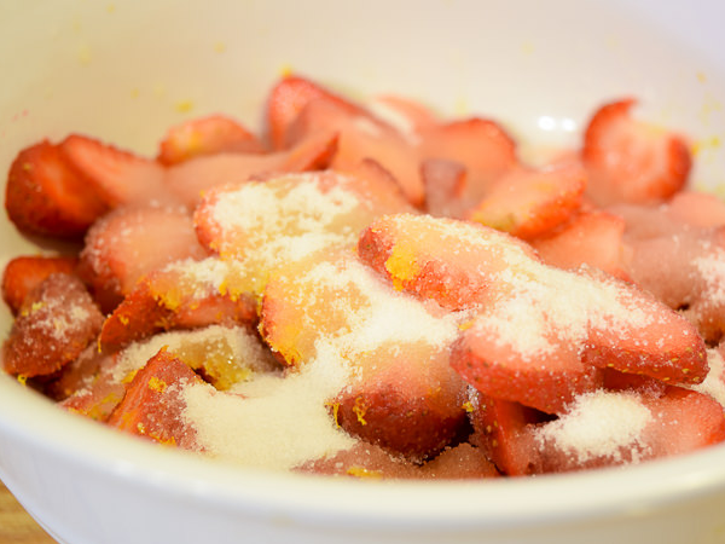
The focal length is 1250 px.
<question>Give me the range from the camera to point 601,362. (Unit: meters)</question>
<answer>Estimated at 0.22 m.</answer>
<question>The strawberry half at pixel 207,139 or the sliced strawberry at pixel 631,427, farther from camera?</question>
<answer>It's the strawberry half.</answer>
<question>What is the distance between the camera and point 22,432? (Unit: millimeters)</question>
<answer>Roughly 184 mm from the viewpoint.</answer>
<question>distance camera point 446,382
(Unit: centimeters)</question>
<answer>23 cm from the camera.</answer>
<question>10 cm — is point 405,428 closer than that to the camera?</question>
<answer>no</answer>
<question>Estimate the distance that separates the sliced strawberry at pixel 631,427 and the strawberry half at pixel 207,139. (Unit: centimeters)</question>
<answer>Looks like 15 cm.</answer>
